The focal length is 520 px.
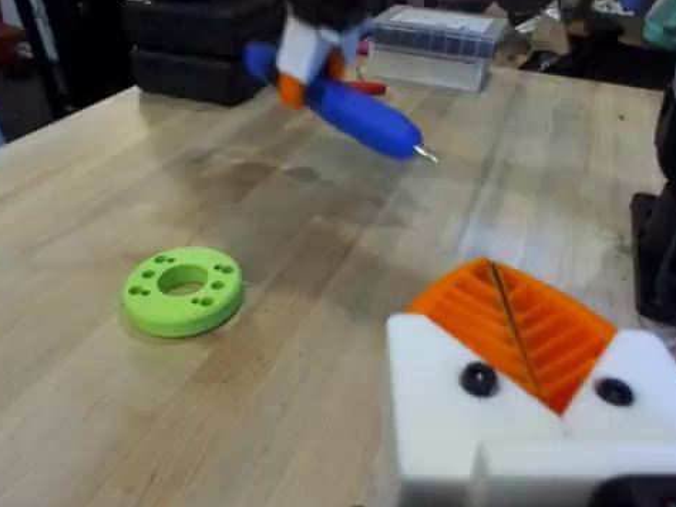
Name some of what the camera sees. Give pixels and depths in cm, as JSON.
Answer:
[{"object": "driver", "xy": [340, 101], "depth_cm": 48.4}]

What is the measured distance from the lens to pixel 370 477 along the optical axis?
11.80 inches

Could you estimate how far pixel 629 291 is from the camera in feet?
1.415

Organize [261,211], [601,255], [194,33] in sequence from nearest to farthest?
[601,255]
[261,211]
[194,33]

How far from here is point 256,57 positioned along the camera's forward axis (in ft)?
1.704

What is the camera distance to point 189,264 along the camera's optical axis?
0.423 metres

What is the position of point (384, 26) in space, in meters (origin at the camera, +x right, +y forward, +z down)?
(0.073, 0.798, -0.349)

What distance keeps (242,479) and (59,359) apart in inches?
6.53

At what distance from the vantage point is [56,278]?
44.0 centimetres

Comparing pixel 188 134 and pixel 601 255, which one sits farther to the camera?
pixel 188 134

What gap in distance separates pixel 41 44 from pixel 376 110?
7.630ft

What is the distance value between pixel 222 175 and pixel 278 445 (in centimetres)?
34.5

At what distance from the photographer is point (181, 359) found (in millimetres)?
370

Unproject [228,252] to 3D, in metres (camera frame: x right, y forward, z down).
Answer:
(-0.098, 0.469, -0.001)

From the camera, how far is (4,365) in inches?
14.43

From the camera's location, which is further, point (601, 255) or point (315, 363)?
point (601, 255)

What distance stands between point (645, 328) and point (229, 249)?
353 millimetres

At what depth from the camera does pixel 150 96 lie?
0.765 m
